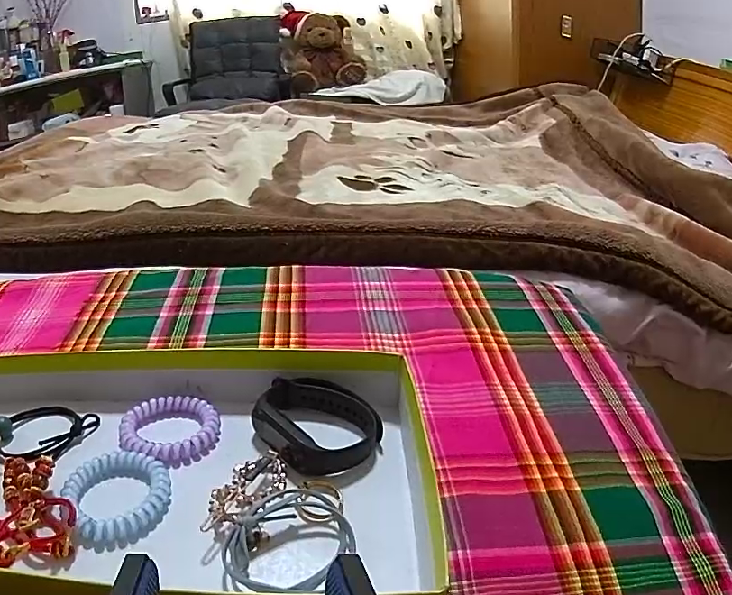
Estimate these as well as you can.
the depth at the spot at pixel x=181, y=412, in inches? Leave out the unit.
11.2
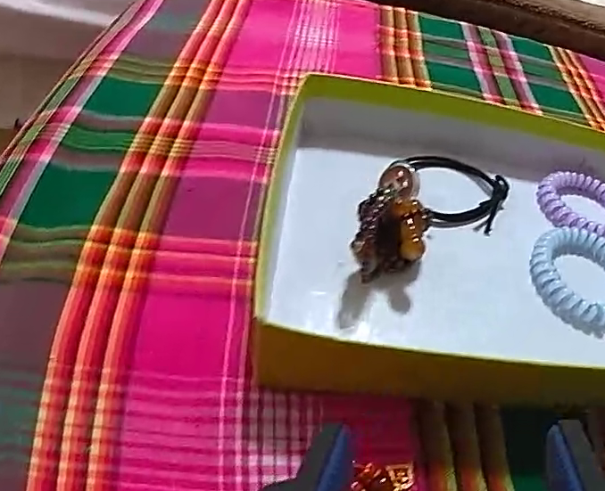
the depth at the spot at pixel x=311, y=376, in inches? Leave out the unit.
6.7
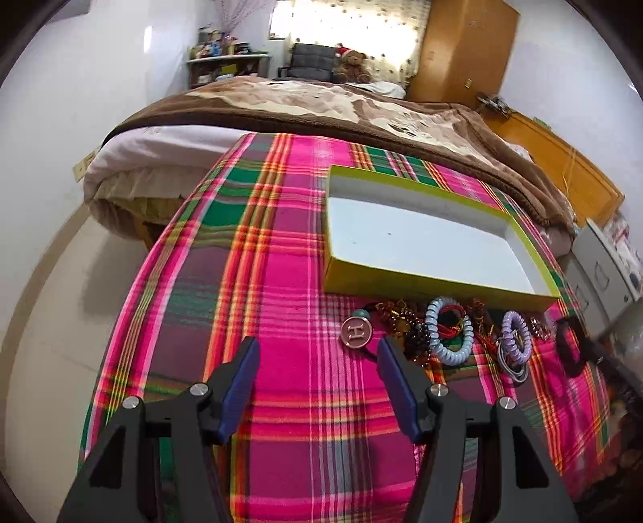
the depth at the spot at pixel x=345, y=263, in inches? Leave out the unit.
6.2
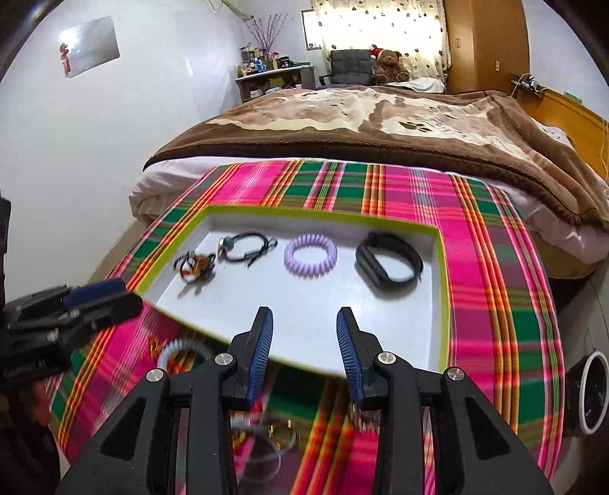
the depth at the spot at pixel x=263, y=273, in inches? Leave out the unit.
9.1
